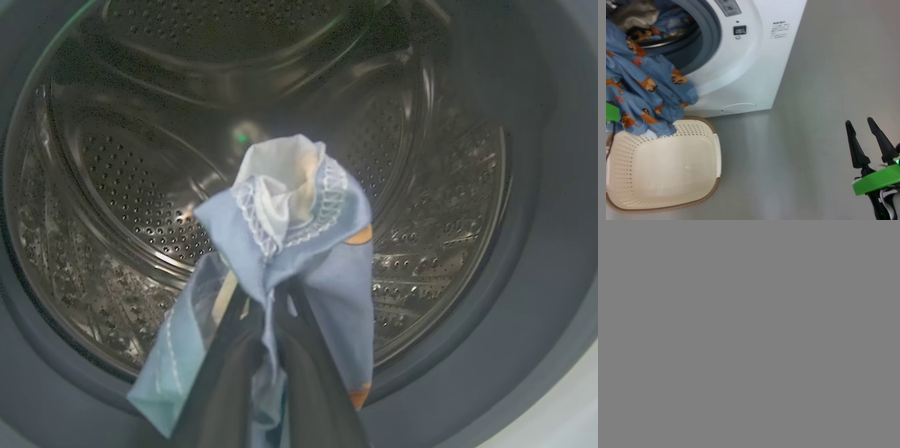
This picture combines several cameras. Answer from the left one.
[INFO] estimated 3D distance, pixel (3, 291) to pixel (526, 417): 28.7 centimeters
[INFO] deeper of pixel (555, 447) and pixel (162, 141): pixel (162, 141)
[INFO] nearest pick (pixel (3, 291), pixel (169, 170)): pixel (3, 291)
